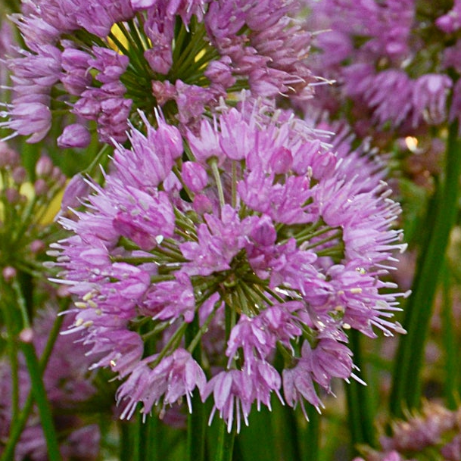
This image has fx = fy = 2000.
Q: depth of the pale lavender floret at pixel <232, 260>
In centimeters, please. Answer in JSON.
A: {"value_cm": 29.4}
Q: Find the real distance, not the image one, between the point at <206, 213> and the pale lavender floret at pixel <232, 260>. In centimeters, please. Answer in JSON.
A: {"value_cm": 0.8}
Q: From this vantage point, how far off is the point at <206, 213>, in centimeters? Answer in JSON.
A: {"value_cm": 29.3}
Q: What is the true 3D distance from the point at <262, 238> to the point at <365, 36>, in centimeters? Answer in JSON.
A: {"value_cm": 13.2}
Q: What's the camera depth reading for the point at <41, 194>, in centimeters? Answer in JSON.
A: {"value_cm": 39.4}
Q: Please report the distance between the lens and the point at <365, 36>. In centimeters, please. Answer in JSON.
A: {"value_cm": 41.3}
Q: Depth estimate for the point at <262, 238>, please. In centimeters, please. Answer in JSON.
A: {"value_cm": 29.0}
